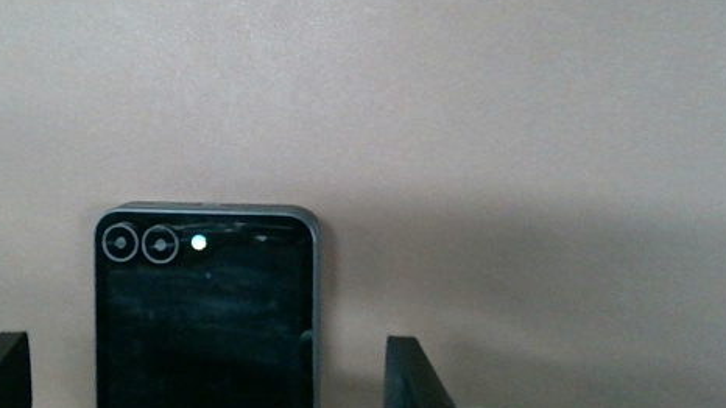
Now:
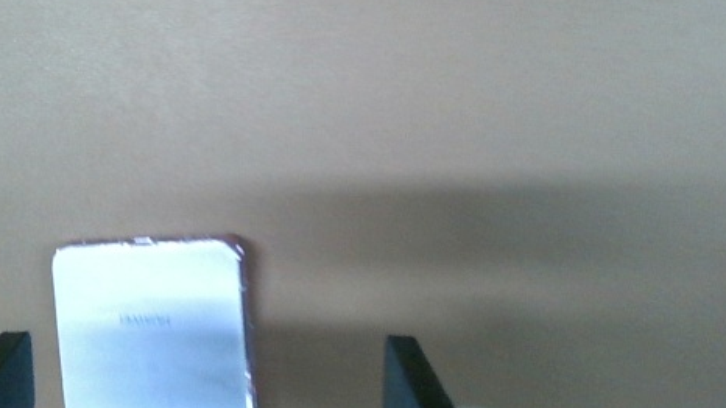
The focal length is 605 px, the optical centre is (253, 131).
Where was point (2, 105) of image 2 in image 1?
[47, 82]
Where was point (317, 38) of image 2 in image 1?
[435, 66]
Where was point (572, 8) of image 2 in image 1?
out of view
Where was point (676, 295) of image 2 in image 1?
out of view
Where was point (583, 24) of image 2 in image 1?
out of view
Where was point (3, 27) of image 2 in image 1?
out of view
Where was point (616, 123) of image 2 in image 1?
out of view
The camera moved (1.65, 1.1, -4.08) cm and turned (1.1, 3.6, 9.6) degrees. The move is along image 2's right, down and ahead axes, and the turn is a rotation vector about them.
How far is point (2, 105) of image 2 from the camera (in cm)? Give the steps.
Match in image 1: (47, 82)
Lens distortion: small
Corrected for the turn = (47, 82) rotated by (-1.1, -3.6, -9.6) degrees = (-1, 132)
Shift in y = 132 − 105 = 27 px
Pixels from centre = 132 − 131 = 1 px
Depth = (focal length × move down − pixels from centre × move ahead) ÷ shift = (605 × 1.1 − 1 × (-4.08)) ÷ 27 = (665.5 − (-4.08)) ÷ 27 = 669.58 ÷ 27 = 24.8 cm
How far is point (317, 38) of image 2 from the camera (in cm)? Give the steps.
Match in image 1: (435, 66)
Lens distortion: small
Corrected for the turn = (435, 66) rotated by (-1.1, -3.6, -9.6) degrees = (382, 53)
Shift in x = 382 − 317 = 65 px
Pixels from centre = 382 − 253 = 129 px
Depth = (focal length × move right − pixels from centre × move ahead) ÷ shift = (605 × 1.65 − 129 × (-4.08)) ÷ 65 = (998.25 − (-526.32)) ÷ 65 = 1524.57 ÷ 65 = 23.5 cm
